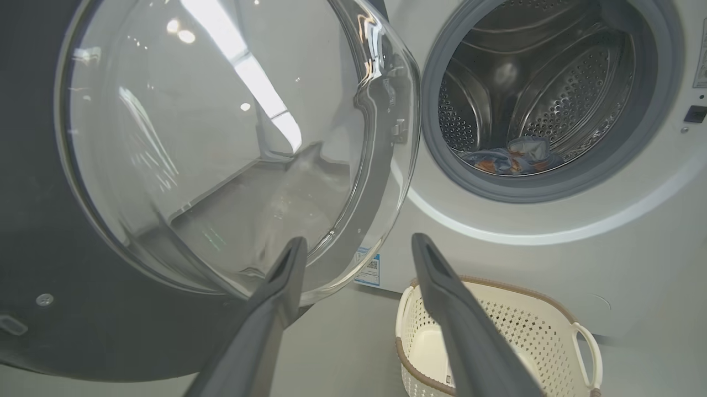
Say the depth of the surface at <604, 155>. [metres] 0.392 m
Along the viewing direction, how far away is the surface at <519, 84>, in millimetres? 649 mm
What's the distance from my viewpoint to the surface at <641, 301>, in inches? 18.0 in
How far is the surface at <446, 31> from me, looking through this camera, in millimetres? 368 mm
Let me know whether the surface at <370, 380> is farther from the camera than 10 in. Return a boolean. true
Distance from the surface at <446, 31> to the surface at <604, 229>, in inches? 16.3 in
